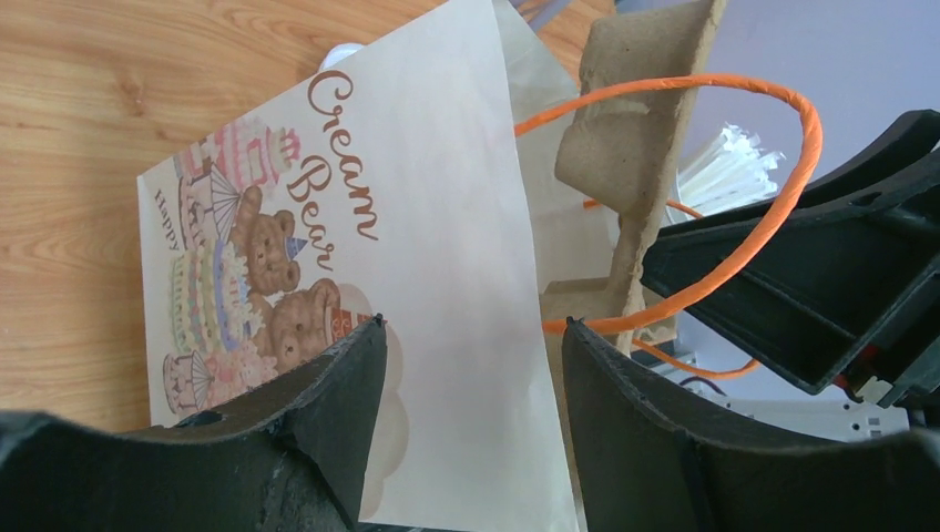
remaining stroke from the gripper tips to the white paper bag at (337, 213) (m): 0.06
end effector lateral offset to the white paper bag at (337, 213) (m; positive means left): 0.06
